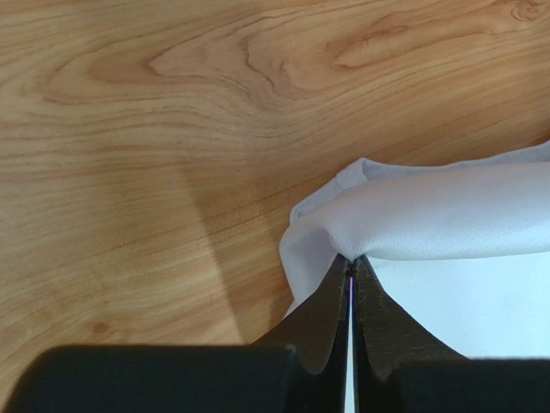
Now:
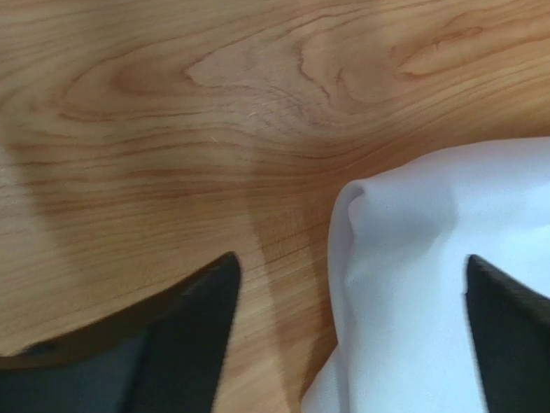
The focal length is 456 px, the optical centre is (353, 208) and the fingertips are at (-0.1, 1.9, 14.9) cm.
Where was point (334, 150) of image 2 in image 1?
[280, 131]
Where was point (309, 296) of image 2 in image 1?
[268, 259]
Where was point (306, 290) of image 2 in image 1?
[263, 254]
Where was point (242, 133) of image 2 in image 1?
[199, 115]
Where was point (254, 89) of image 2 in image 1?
[207, 78]
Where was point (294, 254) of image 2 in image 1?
[251, 221]
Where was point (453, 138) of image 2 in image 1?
[390, 120]
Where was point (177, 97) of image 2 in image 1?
[142, 85]
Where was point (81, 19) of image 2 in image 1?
[61, 21]
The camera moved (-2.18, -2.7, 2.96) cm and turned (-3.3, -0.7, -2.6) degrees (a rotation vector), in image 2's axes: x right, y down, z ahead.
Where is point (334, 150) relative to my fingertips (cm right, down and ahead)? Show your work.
In image 1: (280, 131)
Lens distortion: small
Without the rotation = (280, 131) rotated by (3.3, 0.7, 2.6) degrees = (289, 101)
Disparity in y = 101 - 150 = -49 px
Pixels from centre = 101 - 208 = -107 px
Depth = (focal length × move down - pixels from centre × move ahead) / disparity = (456 × (-2.7) - (-107) × 2.96) / (-49) = (-1231.2 - (-316.72)) / (-49) = -914.48 / (-49) = 18.7 cm
Right of the camera = (x - centre x) × depth / focal length = (334 - 353) × 18.7 / 456 = -0.8 cm
Down from the camera = (y - centre y) × depth / focal length = (150 - 208) × 18.7 / 456 = -2.4 cm
Offset = (right, down, depth) - fingertips = (-0.8, -2.4, 18.7) - (-0.1, 1.9, 14.9) = (-0.7, -4.3, 3.8) cm
Between the fingers? no
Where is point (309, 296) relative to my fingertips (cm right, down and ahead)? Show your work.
In image 1: (268, 259)
Lens distortion: small
Without the rotation = (268, 259) rotated by (3.3, 0.7, 2.6) degrees = (273, 229)
Disparity in y = 229 - 296 = -67 px
Pixels from centre = 229 - 208 = 21 px
Depth = (focal length × move down - pixels from centre × move ahead) / disparity = (456 × (-2.7) - 21 × 2.96) / (-67) = (-1231.2 - 62.16) / (-67) = -1293.36 / (-67) = 19.3 cm
Right of the camera = (x - centre x) × depth / focal length = (309 - 353) × 19.3 / 456 = -1.9 cm
Down from the camera = (y - centre y) × depth / focal length = (296 - 208) × 19.3 / 456 = 3.7 cm
Offset = (right, down, depth) - fingertips = (-1.9, 3.7, 19.3) - (-0.1, 1.9, 14.9) = (-1.8, 1.8, 4.4) cm
Between the fingers? no
